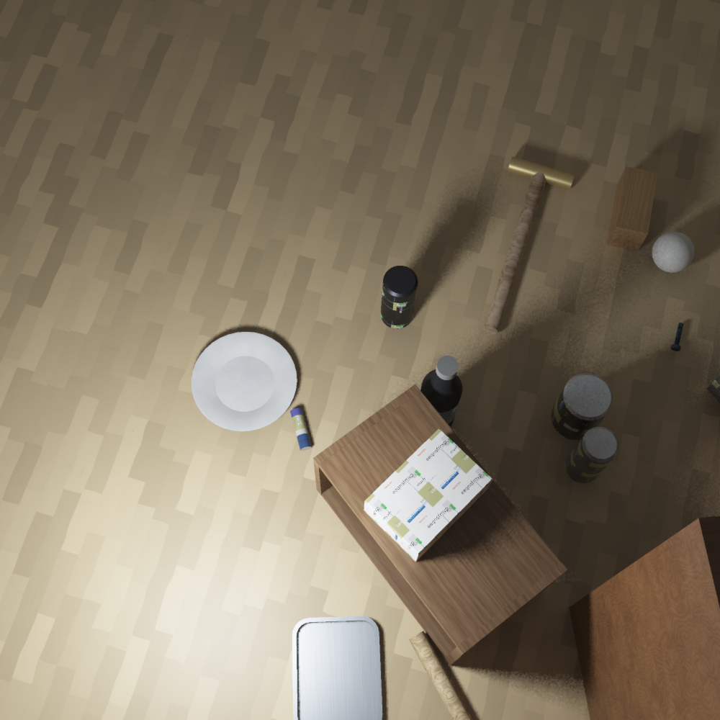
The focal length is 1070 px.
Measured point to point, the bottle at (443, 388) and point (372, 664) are 1.4 feet apart.
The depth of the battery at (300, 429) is 5.4 feet.
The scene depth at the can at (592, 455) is 5.0 feet.
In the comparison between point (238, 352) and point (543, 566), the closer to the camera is point (543, 566).
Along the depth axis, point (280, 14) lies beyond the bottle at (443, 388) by 1.4 feet.
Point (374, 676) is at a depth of 5.0 feet.
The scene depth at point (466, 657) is 5.1 feet.
